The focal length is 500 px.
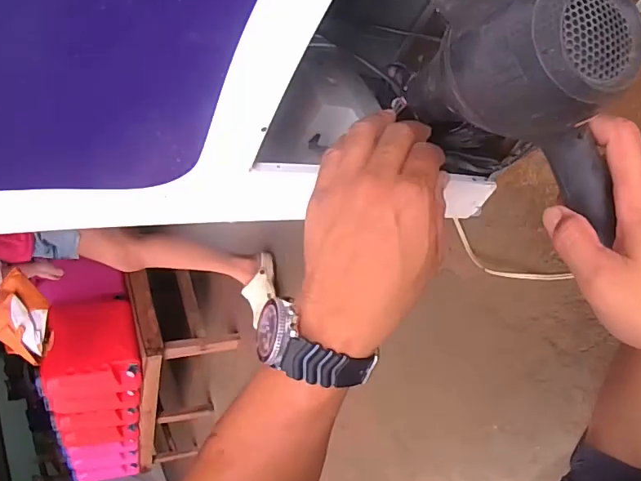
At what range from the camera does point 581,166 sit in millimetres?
244

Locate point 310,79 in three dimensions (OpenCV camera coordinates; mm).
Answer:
(-14, -134, 411)

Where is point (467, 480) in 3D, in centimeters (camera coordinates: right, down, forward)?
(28.6, 51.0, 94.4)

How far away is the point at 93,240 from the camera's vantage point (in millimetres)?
1420

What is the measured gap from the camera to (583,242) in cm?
23.9

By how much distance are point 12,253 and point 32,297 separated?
0.29 meters

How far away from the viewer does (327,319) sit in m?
0.29

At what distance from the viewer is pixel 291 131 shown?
0.43m

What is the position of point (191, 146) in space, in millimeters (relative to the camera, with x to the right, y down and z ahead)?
(-76, -53, 281)

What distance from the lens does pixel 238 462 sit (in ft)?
1.01

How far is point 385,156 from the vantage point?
30.5 centimetres

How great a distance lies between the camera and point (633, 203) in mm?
222

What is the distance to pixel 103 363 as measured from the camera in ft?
5.34
